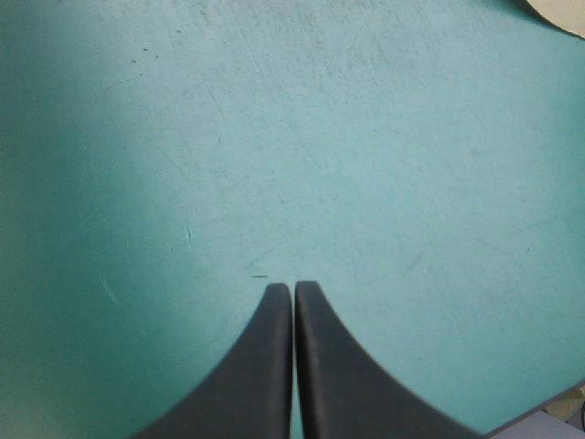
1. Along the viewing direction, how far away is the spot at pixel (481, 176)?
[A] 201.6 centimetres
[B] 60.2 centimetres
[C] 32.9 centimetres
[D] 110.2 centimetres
[C]
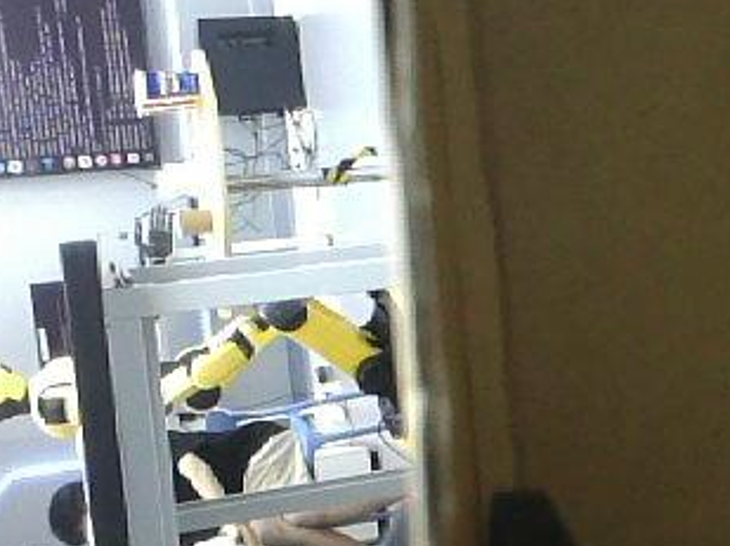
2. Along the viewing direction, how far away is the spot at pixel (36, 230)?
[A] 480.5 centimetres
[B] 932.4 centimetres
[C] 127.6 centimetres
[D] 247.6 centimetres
[A]
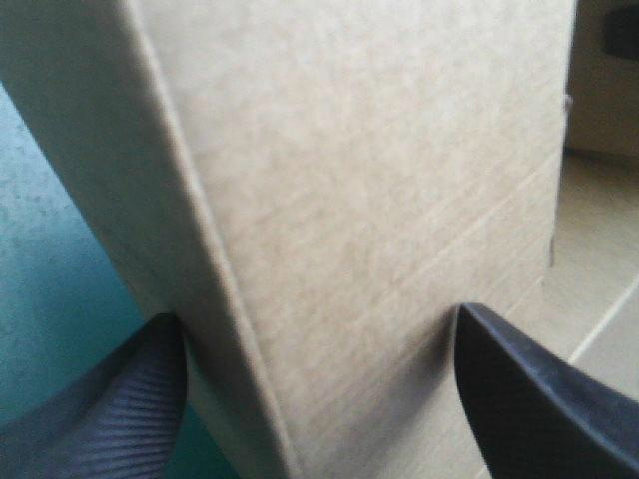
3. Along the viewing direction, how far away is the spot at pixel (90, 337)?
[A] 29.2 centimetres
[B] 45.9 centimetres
[A]
